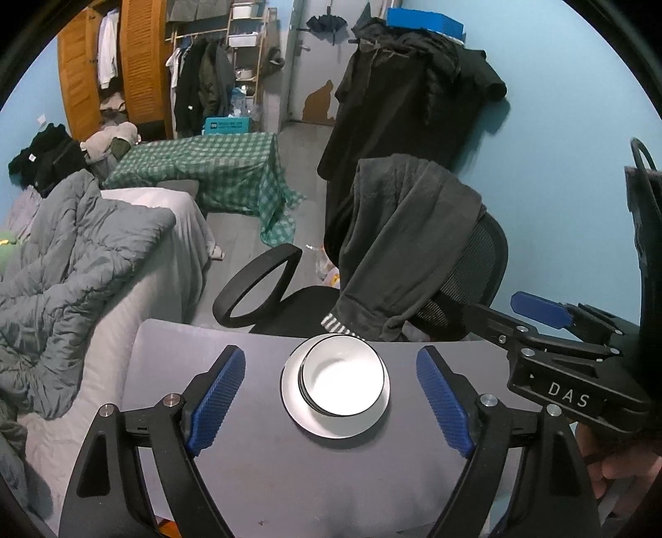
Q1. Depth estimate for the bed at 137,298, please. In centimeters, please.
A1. I'd say 66.2 centimeters.

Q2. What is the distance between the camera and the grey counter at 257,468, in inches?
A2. Estimated at 12.0 inches.

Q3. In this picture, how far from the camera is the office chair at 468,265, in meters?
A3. 0.507 meters, roughly.

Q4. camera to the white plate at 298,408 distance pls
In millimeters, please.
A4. Around 334 millimeters.

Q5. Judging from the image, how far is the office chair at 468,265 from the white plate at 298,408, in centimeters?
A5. About 45.1 centimeters.

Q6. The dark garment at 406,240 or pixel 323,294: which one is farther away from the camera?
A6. The more distant is pixel 323,294.

